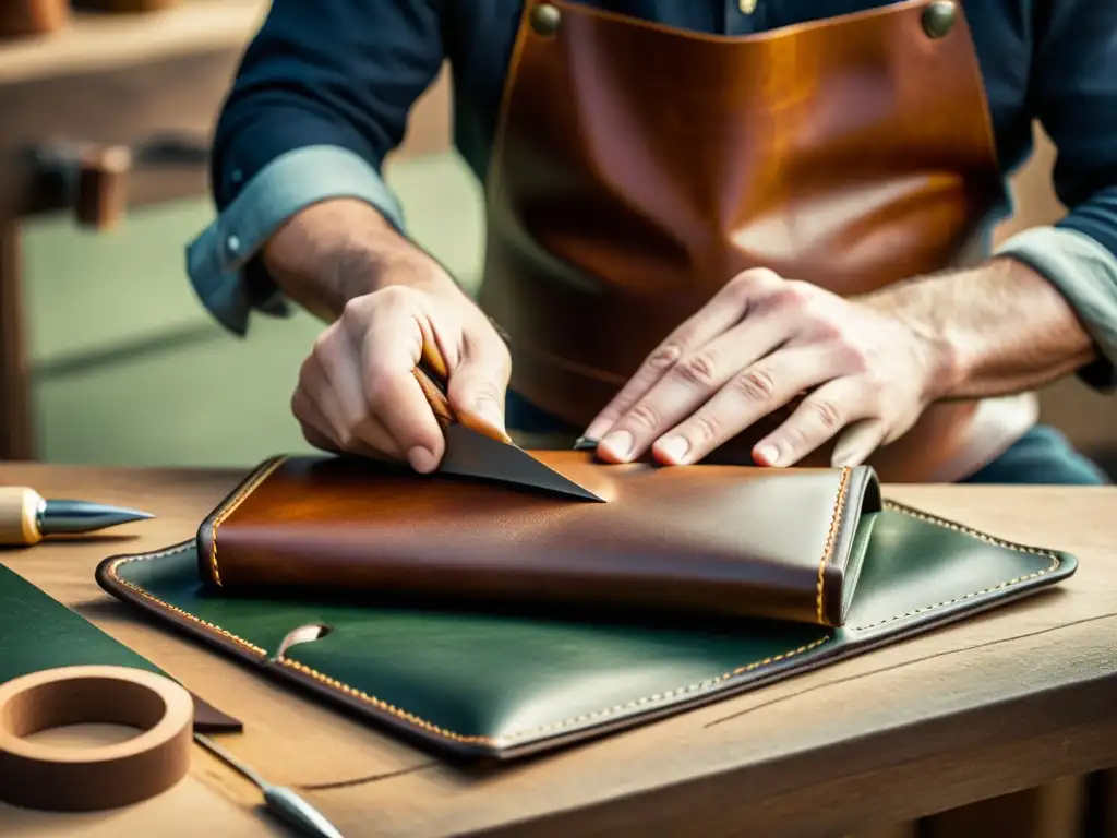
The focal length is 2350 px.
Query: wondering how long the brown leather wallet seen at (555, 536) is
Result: 27.6 centimetres
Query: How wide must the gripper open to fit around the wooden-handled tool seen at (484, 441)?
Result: 2.7 centimetres
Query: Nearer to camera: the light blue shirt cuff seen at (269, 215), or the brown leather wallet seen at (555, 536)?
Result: The brown leather wallet
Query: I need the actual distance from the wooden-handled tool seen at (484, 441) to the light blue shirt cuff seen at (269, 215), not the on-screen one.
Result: 37.8 centimetres
